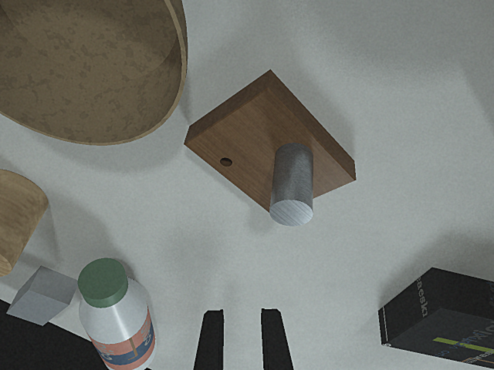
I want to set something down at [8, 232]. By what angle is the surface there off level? 90 degrees
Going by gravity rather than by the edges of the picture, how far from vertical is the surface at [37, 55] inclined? 21 degrees
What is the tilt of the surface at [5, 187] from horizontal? 90 degrees
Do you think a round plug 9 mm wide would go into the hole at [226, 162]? Nope
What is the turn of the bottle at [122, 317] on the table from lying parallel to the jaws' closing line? 85 degrees
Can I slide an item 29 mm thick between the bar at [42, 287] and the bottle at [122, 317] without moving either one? Nope
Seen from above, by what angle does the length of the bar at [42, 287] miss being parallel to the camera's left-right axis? 51 degrees
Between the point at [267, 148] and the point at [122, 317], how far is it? 176 mm
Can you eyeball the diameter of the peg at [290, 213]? 17 mm
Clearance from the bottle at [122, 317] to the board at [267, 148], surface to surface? 117 mm
